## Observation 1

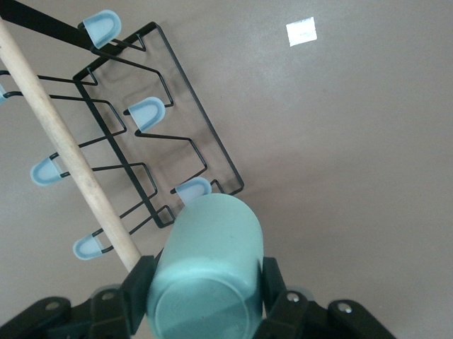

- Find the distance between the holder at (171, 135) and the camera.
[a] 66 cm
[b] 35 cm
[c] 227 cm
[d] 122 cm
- b
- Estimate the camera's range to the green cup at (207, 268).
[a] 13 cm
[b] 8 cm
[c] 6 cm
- a
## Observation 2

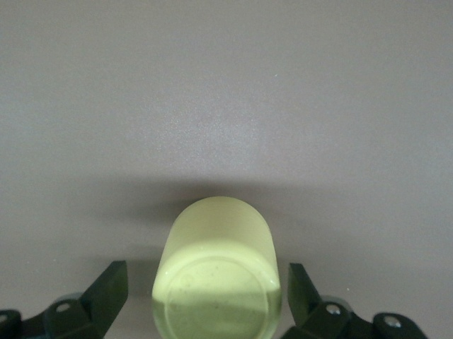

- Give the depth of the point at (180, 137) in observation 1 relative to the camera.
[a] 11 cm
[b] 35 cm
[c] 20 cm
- b
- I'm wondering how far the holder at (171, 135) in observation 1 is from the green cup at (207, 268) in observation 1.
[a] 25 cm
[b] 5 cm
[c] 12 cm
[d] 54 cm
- a
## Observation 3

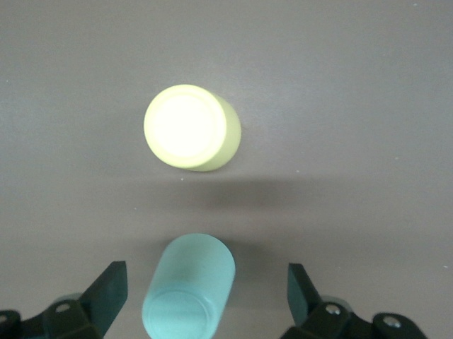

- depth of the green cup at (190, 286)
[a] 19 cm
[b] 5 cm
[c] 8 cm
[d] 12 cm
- a
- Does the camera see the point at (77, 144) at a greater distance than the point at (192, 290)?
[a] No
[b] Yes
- b
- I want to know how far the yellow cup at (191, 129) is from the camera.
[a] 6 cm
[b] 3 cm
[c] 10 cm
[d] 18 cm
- d
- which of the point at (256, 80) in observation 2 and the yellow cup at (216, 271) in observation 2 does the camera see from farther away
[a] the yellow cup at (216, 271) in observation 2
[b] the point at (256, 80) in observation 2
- b
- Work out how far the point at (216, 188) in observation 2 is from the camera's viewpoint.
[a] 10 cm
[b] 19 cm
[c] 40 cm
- b
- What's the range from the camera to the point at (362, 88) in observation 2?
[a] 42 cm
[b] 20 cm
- b
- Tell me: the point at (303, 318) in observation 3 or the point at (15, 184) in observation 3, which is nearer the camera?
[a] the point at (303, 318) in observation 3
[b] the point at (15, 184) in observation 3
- a
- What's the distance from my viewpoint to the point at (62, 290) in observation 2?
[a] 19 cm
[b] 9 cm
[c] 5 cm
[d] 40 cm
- a
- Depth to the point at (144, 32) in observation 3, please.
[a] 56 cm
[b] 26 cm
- b
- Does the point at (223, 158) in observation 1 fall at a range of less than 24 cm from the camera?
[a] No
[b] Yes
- a
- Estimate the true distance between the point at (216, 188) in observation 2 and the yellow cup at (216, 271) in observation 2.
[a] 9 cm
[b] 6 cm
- a
